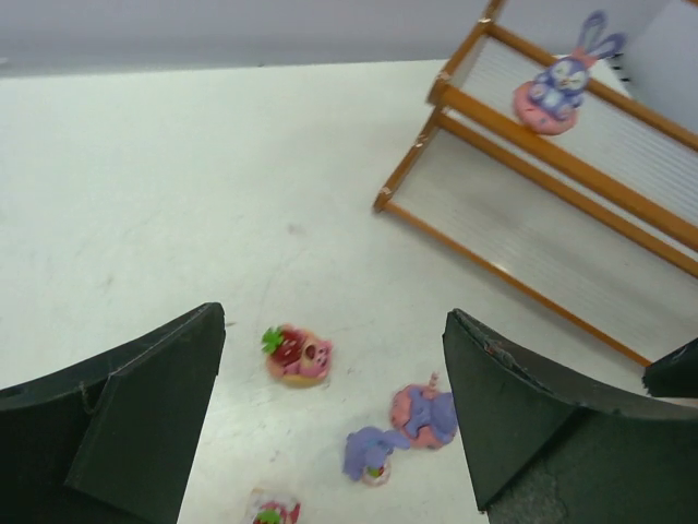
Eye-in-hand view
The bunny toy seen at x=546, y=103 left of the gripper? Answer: no
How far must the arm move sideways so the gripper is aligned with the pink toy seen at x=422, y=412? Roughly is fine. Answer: right: 3 in
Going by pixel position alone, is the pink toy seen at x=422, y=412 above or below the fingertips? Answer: below
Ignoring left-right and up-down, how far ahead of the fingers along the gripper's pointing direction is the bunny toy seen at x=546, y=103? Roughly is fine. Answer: 11 in
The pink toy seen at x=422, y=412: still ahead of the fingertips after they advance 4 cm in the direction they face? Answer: yes
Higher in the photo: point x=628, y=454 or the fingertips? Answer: the fingertips
